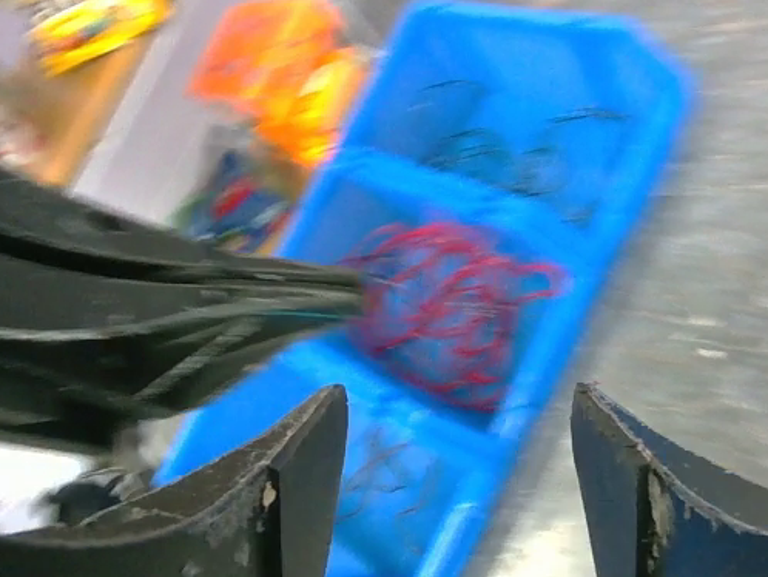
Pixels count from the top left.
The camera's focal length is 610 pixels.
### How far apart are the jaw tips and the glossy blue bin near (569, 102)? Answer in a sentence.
The Euclidean distance from the gripper fingertips to the glossy blue bin near (569, 102) is 16.8 in.

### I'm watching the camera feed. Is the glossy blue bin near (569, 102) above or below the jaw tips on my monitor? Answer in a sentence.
In the image, the glossy blue bin near (569, 102) is above the jaw tips.

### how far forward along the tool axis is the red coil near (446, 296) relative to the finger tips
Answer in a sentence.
In the gripper's forward direction, the gap from the tips to the red coil near (446, 296) measures 11.0 in.

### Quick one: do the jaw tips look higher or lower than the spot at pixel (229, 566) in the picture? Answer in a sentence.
In the picture, the jaw tips appear higher than the spot at pixel (229, 566).

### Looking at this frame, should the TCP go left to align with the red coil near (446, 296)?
Yes.

